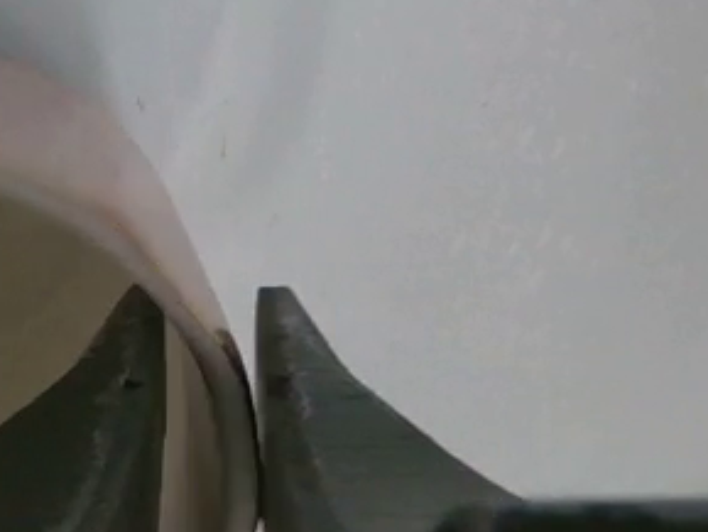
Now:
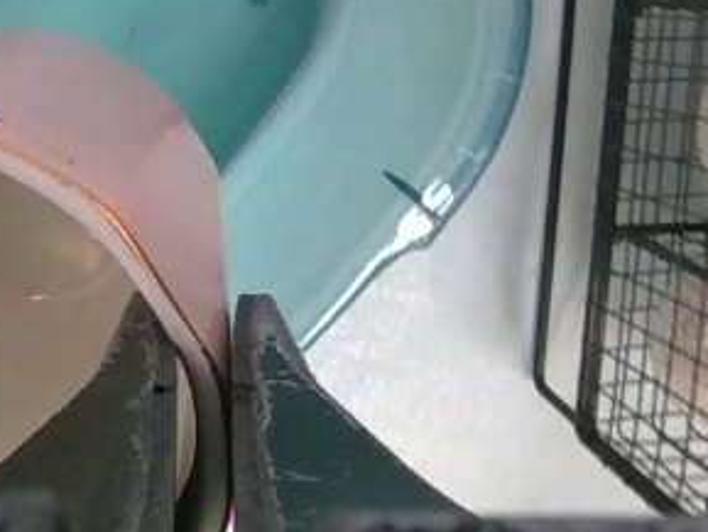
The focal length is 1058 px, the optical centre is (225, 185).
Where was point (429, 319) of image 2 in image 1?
out of view
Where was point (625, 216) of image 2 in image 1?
out of view
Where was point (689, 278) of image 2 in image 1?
out of view
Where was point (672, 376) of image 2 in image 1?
out of view
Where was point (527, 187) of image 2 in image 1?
out of view
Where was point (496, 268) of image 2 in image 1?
out of view
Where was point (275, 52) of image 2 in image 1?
out of view
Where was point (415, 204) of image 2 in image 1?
out of view
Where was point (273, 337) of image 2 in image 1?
on the gripper
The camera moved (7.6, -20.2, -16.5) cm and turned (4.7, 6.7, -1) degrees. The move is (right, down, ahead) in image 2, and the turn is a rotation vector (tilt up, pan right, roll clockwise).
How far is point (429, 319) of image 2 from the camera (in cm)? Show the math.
In image 1: out of view, so can't triangulate
Estimated depth ≈ 38.2 cm
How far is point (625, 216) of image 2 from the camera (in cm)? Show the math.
In image 1: out of view, so can't triangulate
Estimated depth ≈ 35.0 cm
